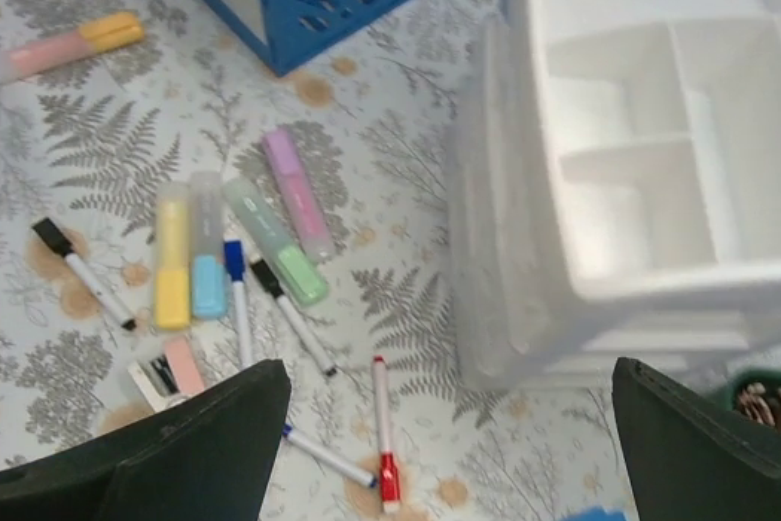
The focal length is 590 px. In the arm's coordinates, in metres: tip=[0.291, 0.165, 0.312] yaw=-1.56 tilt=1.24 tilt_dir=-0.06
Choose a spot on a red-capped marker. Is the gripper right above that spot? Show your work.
Red-capped marker: at (389, 481)
Where the gripper would land: (372, 468)
Error right in the image ≈ 0.011 m
Error up in the image ≈ -0.009 m
Image right, in the arm's axes = (cos(yaw), sin(yaw)) = (cos(-1.56), sin(-1.56)) = (0.011, -1.000)
Image up, in the arm's axes = (-sin(yaw), cos(yaw)) = (1.000, 0.011)
Move = error right × image right + error up × image up = 0.011 × (0.011, -1.000) + (-0.009) × (1.000, 0.011) = (-0.009, -0.011) m
Goal = tip + move = (0.291, 0.165) + (-0.009, -0.011) = (0.282, 0.154) m
Length of the move = √((-0.009)² + (-0.011)²) = 0.014 m
Lined up (within 0.02 m)? 0.014 < 0.02, so yes
